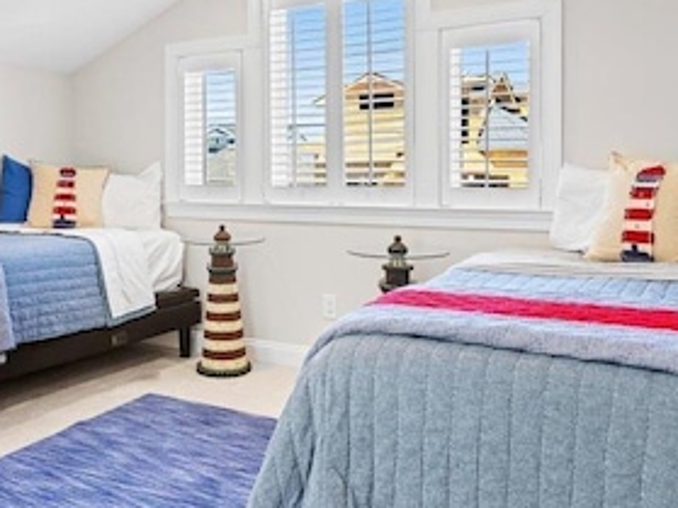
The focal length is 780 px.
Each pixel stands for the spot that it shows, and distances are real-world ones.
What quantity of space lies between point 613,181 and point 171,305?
2.32 meters

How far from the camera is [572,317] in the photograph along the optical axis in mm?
1785

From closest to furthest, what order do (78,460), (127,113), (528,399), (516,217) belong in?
(528,399) → (78,460) → (516,217) → (127,113)

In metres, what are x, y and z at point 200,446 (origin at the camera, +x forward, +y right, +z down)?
(3.05, -0.55, 0.74)

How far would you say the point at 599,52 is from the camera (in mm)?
3556

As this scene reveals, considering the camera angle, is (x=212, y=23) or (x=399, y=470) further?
(x=212, y=23)

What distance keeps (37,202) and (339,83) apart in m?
1.86

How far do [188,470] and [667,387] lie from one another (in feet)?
6.07

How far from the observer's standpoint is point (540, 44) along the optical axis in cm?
366

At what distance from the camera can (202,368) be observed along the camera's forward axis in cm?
409

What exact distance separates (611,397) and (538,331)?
0.19 m

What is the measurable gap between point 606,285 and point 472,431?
112 centimetres

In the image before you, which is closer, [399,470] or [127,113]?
[399,470]

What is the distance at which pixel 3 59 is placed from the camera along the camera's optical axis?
4.29 m

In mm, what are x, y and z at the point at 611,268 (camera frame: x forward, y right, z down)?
(2795, 907, 38)

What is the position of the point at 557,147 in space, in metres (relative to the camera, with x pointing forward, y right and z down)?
(3.66, 0.97, -0.50)

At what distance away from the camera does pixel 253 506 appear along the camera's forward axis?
1.67 m

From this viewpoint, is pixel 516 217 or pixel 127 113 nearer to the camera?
pixel 516 217

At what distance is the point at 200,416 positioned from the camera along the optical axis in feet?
11.2

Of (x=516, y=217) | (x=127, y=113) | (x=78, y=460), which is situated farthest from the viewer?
(x=127, y=113)

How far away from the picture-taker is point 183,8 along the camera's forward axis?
14.6 feet

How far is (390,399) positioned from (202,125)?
10.5ft

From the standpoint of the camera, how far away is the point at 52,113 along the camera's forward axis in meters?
4.71
